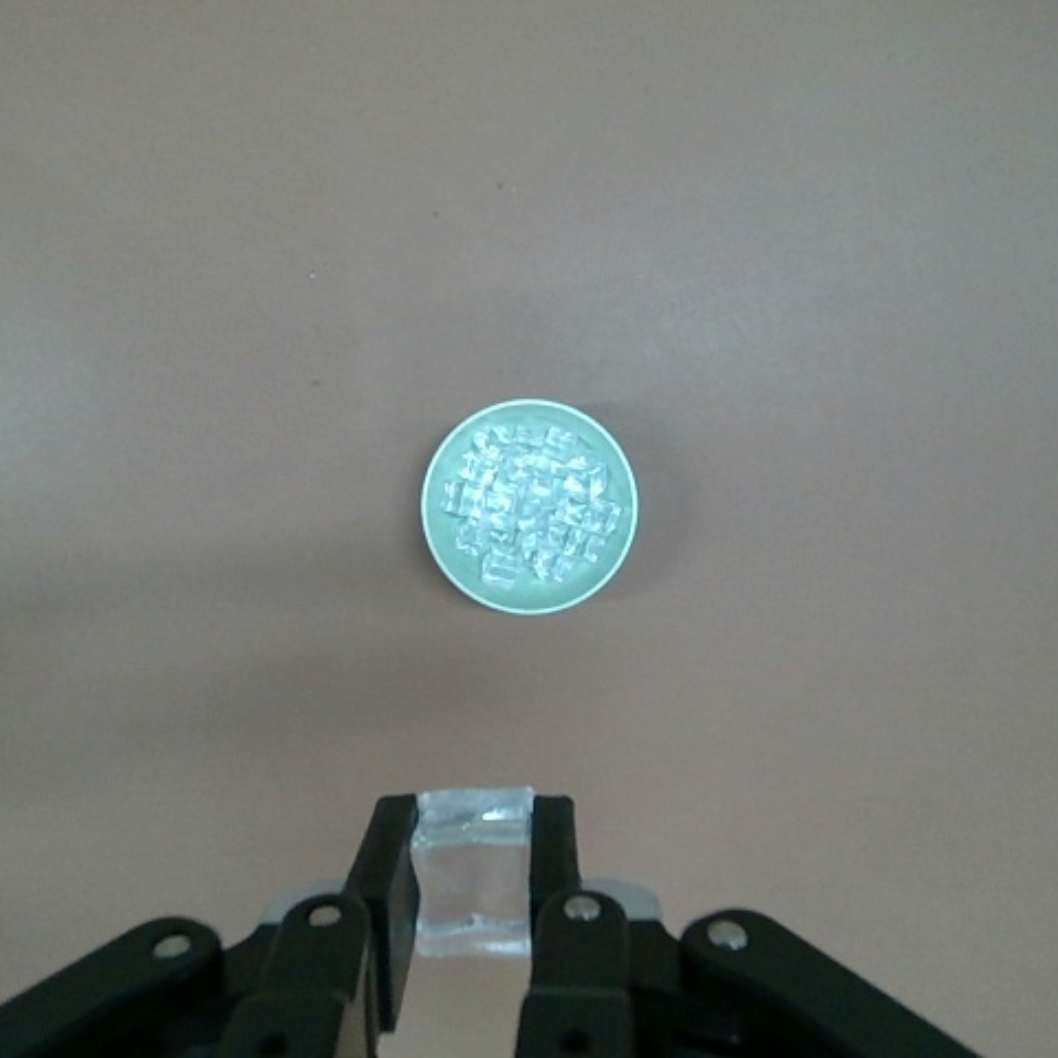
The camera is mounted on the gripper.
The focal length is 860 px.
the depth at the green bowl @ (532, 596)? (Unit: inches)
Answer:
Around 22.0 inches
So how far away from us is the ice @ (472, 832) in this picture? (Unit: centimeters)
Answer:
Around 14.9 centimeters
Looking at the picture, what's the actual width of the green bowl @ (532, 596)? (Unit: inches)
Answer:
Around 5.3 inches
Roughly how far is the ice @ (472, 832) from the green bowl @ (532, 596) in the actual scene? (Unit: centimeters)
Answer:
Around 41.0 centimeters
